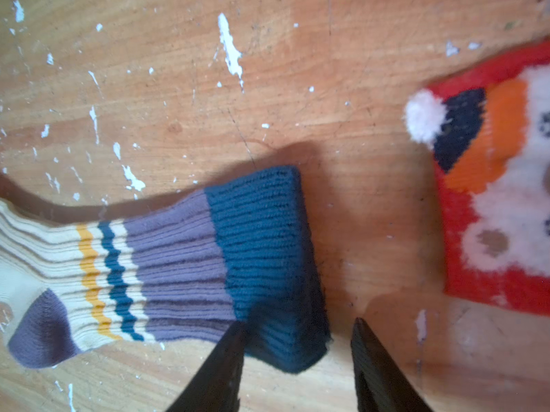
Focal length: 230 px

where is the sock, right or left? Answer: Right
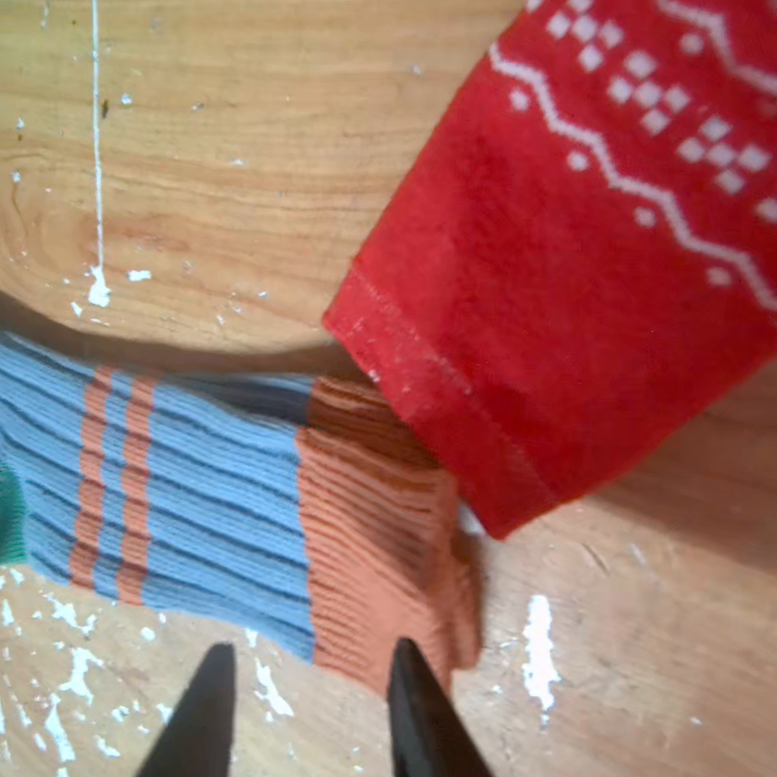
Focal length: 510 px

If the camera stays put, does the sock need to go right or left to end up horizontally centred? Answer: Right
